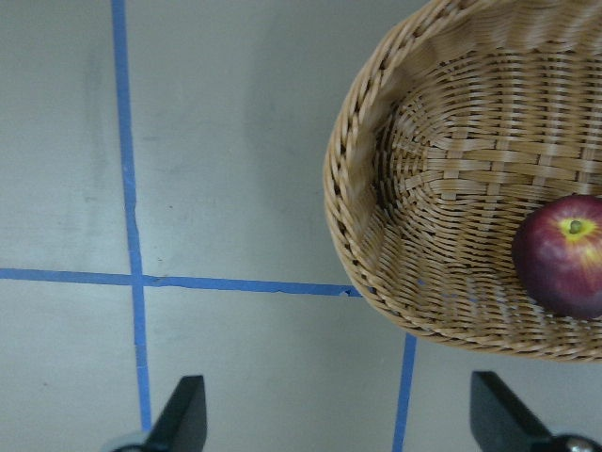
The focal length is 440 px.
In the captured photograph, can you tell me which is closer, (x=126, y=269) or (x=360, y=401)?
(x=126, y=269)

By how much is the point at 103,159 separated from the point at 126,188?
28mm

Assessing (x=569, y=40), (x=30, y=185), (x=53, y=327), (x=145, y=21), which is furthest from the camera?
(x=53, y=327)

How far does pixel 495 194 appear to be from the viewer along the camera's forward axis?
1.084 ft

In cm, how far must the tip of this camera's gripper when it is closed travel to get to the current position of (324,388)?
25.1

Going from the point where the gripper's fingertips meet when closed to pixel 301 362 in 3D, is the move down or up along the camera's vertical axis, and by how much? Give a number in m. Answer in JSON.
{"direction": "down", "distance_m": 0.063}

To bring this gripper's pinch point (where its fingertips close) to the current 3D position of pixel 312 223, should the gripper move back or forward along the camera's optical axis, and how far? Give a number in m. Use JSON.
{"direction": "forward", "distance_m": 0.193}

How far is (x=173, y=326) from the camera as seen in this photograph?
382 mm

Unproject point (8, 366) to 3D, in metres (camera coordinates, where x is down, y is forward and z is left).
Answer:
(0.129, 0.400, 0.271)

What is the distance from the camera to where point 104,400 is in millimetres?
406

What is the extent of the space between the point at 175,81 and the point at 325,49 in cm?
11.4

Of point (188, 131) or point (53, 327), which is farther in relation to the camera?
point (53, 327)

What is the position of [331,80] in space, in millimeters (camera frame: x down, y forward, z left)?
(-107, 323, -21)

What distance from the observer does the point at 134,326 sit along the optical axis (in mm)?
384

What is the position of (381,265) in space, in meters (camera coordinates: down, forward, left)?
(0.027, 0.308, -0.055)

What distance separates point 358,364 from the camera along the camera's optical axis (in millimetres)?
387

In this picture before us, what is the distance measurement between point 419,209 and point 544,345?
12.9 cm

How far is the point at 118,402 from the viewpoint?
0.406 meters

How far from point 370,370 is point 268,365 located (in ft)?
0.296

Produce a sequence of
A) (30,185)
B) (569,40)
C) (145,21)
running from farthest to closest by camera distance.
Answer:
(30,185)
(145,21)
(569,40)

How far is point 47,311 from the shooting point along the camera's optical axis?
1.256 ft

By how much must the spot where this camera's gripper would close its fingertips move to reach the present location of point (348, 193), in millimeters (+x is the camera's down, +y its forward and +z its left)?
(-78, 115, -17)

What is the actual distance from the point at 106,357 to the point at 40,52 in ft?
0.846

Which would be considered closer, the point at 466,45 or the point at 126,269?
the point at 466,45

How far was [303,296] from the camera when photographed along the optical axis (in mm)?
371

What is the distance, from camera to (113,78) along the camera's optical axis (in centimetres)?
32.8

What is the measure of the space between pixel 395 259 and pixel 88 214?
24.8 centimetres
